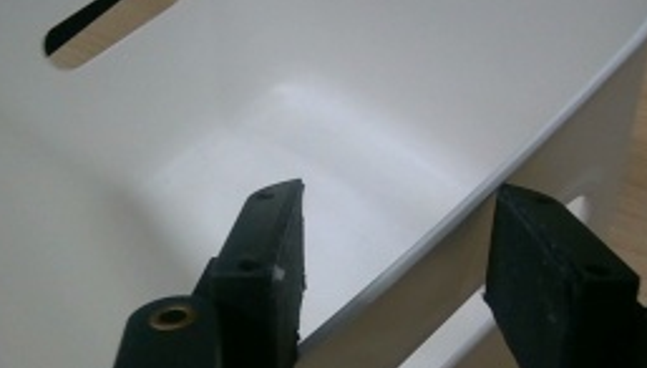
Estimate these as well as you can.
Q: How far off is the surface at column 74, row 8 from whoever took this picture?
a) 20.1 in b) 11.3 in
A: b
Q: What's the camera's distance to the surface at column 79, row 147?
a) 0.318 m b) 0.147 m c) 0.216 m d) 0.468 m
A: a
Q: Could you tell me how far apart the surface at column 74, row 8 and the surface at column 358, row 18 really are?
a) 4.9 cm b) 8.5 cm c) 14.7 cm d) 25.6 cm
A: c
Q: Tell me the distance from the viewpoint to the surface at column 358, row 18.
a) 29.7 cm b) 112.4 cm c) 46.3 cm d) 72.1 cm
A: a
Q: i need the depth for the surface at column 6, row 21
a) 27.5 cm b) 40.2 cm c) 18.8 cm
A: a
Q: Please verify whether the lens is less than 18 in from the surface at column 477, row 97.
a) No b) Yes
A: b
